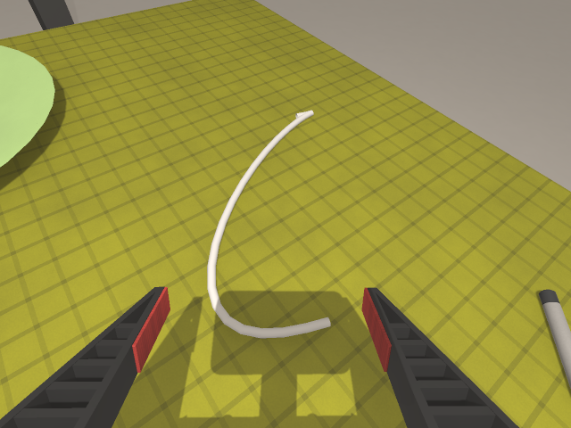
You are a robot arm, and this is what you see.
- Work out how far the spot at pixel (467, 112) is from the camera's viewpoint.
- ~141.1 cm
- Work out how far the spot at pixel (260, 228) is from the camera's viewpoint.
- ~22.2 cm
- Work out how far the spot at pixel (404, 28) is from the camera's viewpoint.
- ~191.5 cm
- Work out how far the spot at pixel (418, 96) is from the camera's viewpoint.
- ~146.9 cm
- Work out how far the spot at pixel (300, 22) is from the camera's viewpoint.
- ~188.2 cm
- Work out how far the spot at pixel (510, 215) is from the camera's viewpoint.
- ~24.1 cm
